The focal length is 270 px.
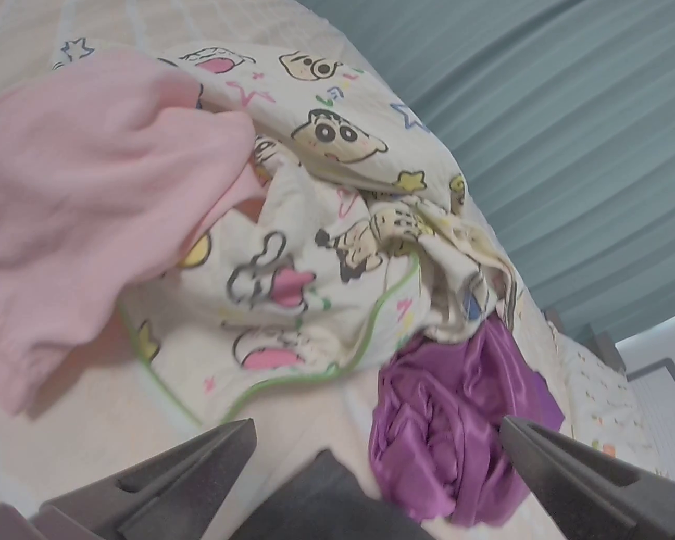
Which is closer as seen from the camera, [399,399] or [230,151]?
[230,151]

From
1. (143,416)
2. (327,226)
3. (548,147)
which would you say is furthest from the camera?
(548,147)

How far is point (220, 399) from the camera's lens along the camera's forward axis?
9.9cm

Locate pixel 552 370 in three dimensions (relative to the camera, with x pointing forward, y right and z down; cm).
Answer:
(55.6, 57.5, 26.6)

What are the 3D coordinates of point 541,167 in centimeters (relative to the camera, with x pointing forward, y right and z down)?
(97.7, 90.0, -48.5)

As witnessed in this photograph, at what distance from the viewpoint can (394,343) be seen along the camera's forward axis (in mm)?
116

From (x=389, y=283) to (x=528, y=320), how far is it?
2.286 feet

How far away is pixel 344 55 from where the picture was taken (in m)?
0.72

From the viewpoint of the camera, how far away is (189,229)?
0.272 feet

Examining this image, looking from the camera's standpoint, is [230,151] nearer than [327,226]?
Yes

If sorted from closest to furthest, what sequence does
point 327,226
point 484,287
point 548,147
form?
point 484,287 < point 327,226 < point 548,147

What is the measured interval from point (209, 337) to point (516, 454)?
129 millimetres

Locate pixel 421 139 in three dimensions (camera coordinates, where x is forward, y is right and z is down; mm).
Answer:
(155, 50, -82)

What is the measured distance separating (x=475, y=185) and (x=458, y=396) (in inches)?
50.06

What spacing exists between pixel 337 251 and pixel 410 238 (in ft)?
0.12

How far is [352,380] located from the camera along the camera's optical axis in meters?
0.16

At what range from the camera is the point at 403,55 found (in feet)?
3.66

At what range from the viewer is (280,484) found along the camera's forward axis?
10.2 cm

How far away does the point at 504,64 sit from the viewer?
0.92 metres

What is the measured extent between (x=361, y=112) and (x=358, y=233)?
0.07 meters

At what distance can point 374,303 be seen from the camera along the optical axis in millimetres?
118

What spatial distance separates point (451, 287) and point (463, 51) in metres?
1.43

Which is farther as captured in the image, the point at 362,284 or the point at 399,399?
the point at 399,399
